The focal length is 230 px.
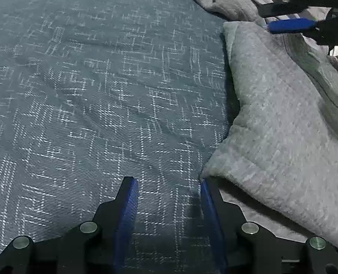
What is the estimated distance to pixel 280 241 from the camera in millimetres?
74

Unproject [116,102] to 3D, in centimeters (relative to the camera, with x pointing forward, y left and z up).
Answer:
(16.6, 3.8, 2.5)

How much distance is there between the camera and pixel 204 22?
0.907 ft

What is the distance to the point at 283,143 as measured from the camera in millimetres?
153

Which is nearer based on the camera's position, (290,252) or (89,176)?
(290,252)

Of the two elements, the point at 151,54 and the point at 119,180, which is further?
the point at 151,54

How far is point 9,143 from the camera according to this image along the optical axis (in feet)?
0.408

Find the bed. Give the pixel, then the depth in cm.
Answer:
(36, 91), 15.0 cm

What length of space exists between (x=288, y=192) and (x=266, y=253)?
8.0 cm

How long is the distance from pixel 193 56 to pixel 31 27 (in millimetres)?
173

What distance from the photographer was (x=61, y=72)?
0.167m

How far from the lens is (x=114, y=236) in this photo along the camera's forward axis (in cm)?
7.8

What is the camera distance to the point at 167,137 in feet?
0.535

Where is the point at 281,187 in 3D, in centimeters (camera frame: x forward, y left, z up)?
(13.4, -7.2, -3.4)

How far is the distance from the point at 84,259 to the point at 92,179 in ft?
0.237

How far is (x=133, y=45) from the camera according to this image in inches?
8.28

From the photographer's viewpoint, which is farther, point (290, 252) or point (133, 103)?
point (133, 103)

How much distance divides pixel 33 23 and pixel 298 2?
0.904 ft
